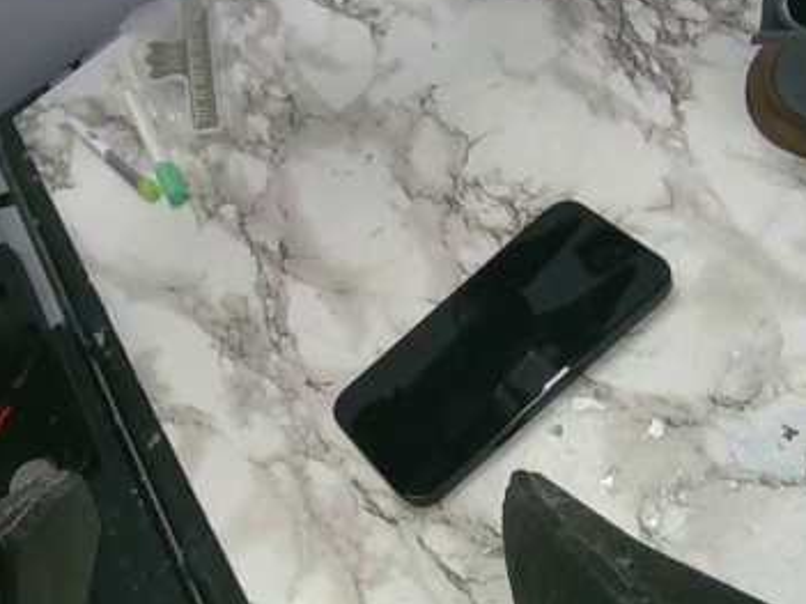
Which side of the image has the black phone at [563, 290] in it, left or right? -> Right
Before grasping, the arm should get the round brown stand at [797, 129] into the image centre. Should the camera yaw right or left? -> Right
